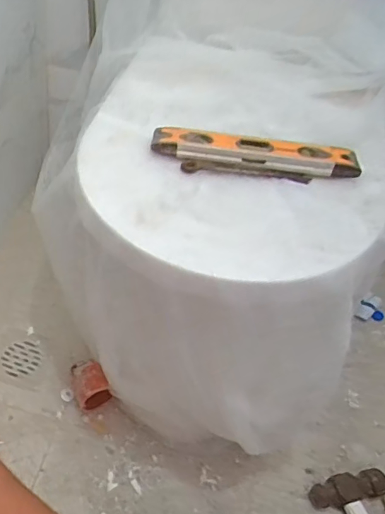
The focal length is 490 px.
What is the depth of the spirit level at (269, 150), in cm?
54.1
